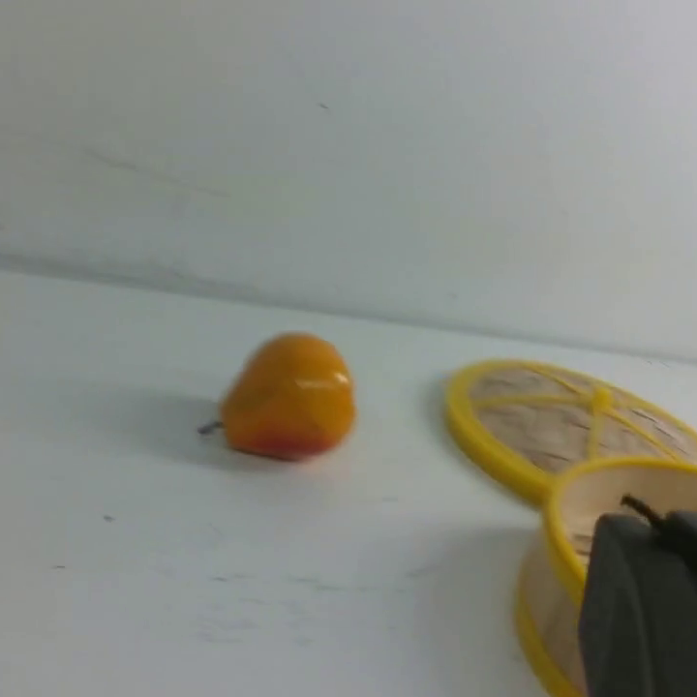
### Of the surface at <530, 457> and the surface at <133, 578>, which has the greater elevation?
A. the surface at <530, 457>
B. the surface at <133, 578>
A

